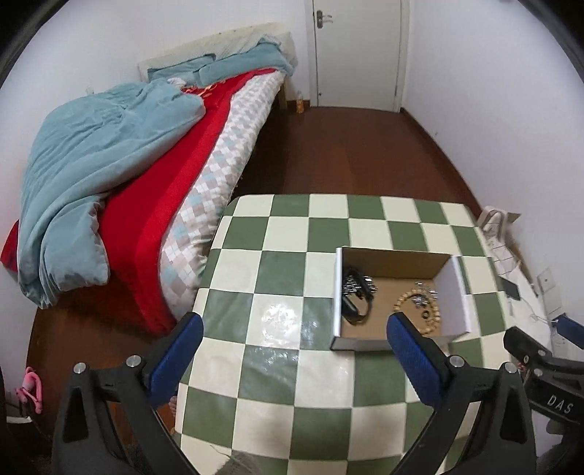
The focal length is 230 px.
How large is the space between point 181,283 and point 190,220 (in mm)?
128

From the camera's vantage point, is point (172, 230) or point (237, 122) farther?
point (237, 122)

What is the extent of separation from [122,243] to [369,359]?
0.459 meters

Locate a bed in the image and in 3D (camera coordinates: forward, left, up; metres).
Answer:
(153, 190), at (0.422, 0.317, 0.129)

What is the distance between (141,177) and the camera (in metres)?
0.457

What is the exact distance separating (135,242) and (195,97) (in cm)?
65.5

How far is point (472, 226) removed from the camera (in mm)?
374

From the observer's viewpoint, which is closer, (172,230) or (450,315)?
(450,315)

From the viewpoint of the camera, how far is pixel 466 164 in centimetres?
97.2

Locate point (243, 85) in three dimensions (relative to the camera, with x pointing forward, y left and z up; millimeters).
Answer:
(1005, 288, 923)

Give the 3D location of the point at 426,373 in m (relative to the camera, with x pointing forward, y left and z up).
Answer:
(0.066, -0.052, -0.049)

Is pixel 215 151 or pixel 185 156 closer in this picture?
pixel 185 156

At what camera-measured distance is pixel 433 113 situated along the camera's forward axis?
122.8 cm

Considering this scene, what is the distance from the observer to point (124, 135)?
466 mm

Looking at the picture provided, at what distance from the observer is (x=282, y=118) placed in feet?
5.641

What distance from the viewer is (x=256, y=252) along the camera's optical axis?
369 mm

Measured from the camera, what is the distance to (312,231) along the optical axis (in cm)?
38.8

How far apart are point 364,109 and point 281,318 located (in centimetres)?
221.2
